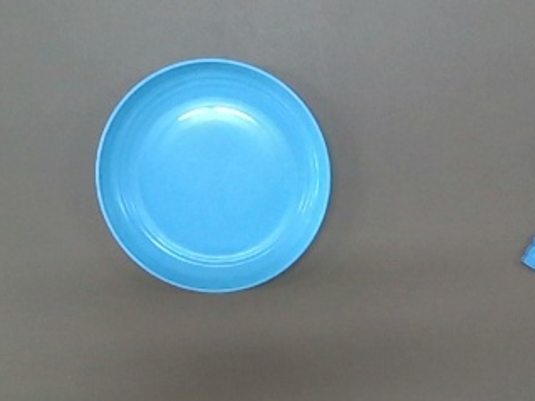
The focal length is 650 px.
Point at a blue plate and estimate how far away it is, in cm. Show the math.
Position in the image: (212, 170)
Opposite edges: (96, 175), (329, 175)
Span in the image = 329 − 96 = 233 px
Real span ≈ 19.7 cm
Distance from the camera = focal length × real span ÷ span in the image = 650 × 19.7 ÷ 233 = 55.0 cm
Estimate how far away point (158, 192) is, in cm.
56.8
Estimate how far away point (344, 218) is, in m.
0.58
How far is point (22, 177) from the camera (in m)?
0.57
